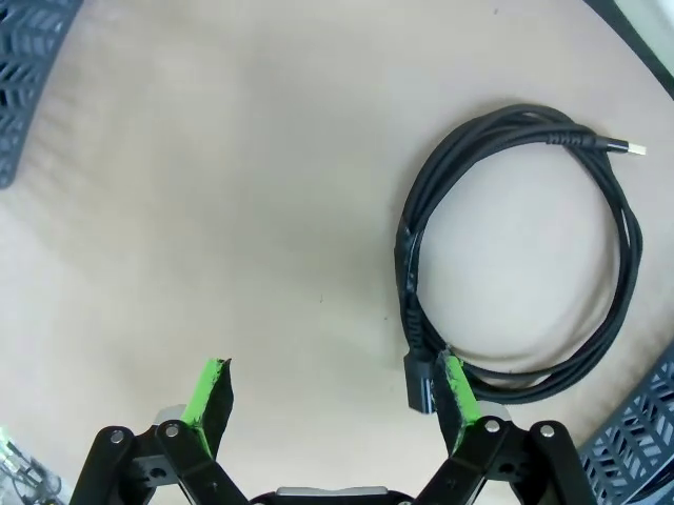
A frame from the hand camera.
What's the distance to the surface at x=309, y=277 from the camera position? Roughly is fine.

20 centimetres

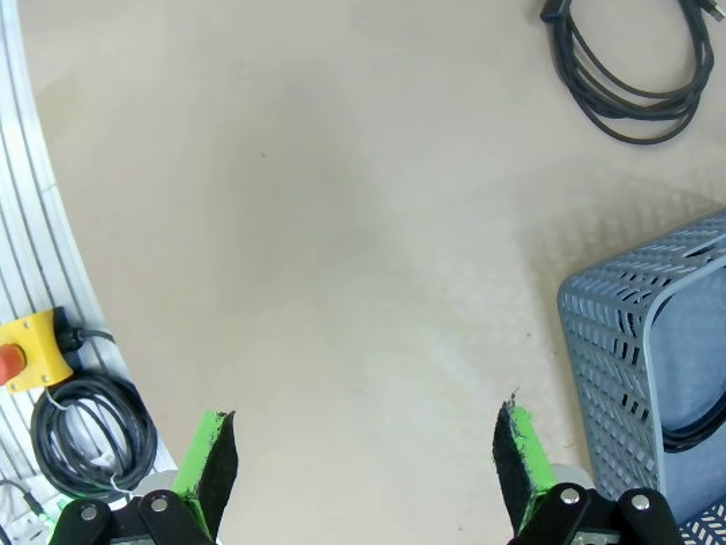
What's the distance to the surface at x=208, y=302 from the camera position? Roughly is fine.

32 centimetres

